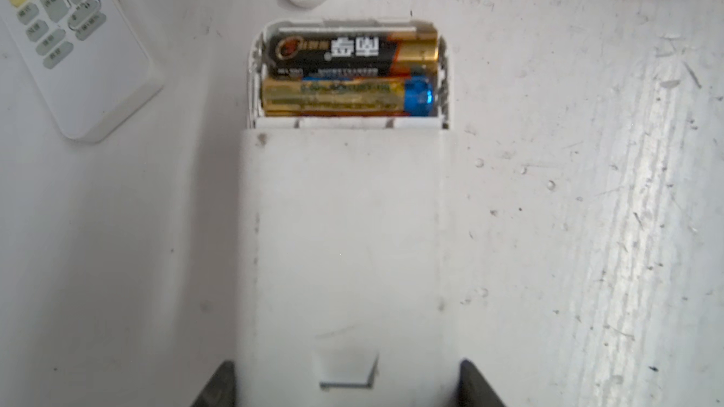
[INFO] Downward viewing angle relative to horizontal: 83 deg
